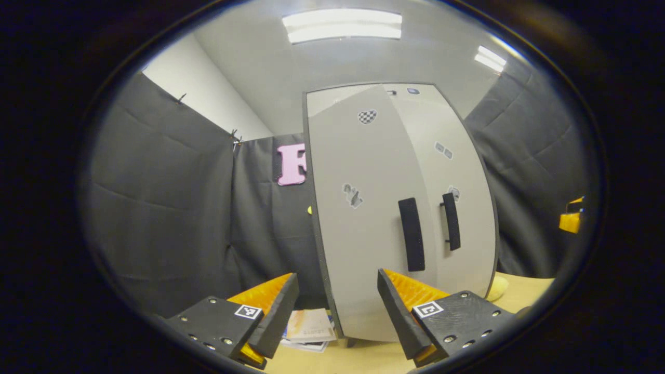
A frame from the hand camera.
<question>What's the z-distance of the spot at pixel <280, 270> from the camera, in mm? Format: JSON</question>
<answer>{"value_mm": 813}</answer>
